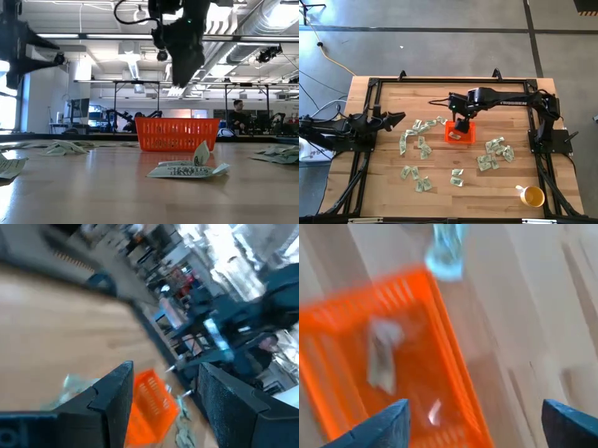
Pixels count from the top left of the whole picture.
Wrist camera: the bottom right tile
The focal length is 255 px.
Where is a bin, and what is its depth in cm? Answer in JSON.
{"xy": [471, 431], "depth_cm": 22.8}
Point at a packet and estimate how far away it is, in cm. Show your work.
Position in the image: (382, 352)
Edges: (378, 387), (387, 318)
Span in the image = √((387 - 378)² + (387 - 318)²) = 70 px
Physical span ≈ 6.3 cm
Depth = focal length × physical span / span in the image = 255 × 6.3 / 70 = 22.9 cm
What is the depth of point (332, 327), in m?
0.221
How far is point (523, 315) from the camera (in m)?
0.245
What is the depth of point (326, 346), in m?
0.217
